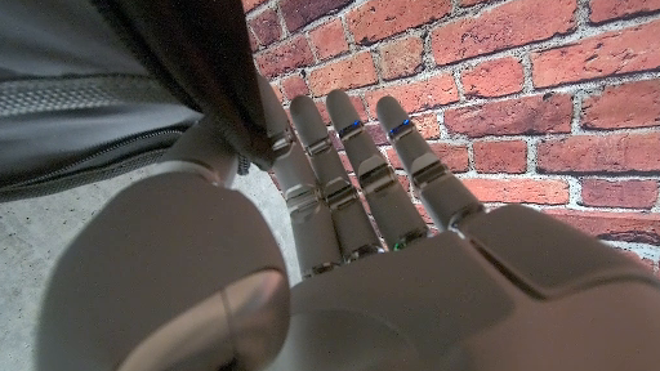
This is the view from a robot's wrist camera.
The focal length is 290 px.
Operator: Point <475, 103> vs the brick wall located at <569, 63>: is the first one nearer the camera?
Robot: no
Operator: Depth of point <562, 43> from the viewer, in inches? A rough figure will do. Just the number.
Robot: 15
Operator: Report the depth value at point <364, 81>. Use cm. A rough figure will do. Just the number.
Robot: 59
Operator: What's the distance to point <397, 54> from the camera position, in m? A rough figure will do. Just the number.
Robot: 0.52
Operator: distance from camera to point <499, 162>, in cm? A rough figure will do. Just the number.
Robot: 53
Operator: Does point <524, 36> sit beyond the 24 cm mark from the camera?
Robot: yes
